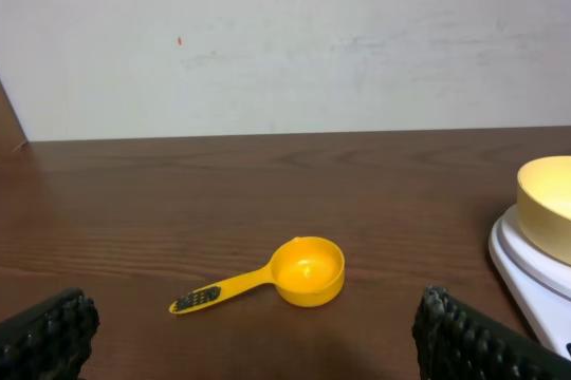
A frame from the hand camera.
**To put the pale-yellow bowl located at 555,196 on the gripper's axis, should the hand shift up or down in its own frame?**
down

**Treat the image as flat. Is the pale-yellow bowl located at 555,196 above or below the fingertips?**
above

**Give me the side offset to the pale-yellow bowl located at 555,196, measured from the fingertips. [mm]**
right by 269 mm

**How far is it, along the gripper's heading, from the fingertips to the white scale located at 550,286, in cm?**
roughly 12.7 cm

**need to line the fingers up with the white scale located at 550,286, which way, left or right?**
right

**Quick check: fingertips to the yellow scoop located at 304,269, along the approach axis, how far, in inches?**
roughly 7.4 in

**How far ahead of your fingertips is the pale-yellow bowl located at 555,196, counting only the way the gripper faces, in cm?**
roughly 20.3 cm

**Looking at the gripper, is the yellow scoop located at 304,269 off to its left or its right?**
right

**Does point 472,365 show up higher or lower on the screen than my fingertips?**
lower

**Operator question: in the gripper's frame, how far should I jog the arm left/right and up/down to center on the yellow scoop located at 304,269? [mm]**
right by 43 mm / down by 138 mm

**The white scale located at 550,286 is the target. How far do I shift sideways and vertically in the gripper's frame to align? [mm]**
right by 219 mm / down by 105 mm

